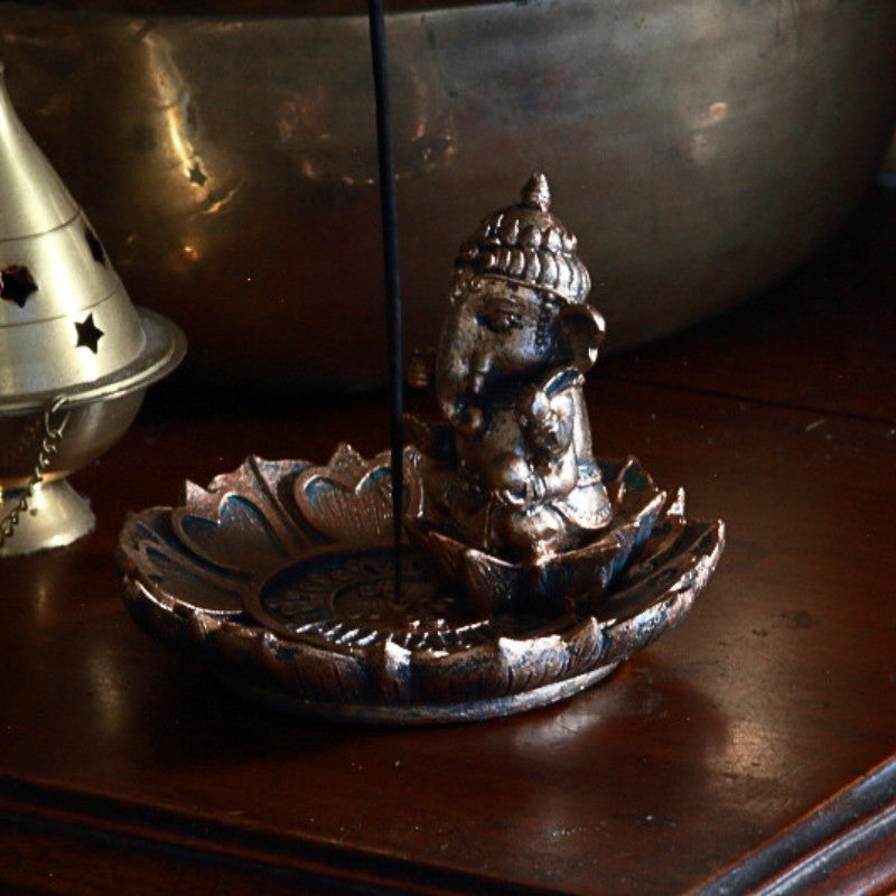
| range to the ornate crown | 52.7 centimeters. |
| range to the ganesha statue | 53.6 centimeters. |
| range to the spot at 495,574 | 53.3 centimeters. |
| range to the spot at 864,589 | 57.8 centimeters. |
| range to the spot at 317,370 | 68.7 centimeters. |
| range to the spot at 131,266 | 67.1 centimeters. |
